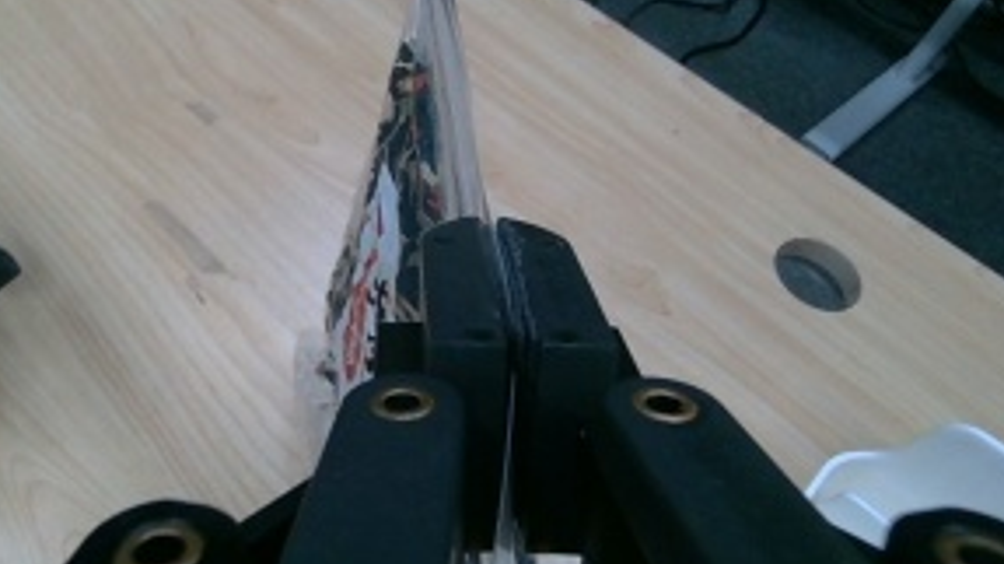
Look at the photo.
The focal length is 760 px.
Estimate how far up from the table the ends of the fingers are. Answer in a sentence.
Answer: The tips are 23.9 cm up.
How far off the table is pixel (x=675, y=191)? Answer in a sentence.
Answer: It's 0.0 cm up.
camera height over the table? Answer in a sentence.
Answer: It's 33.5 cm up.
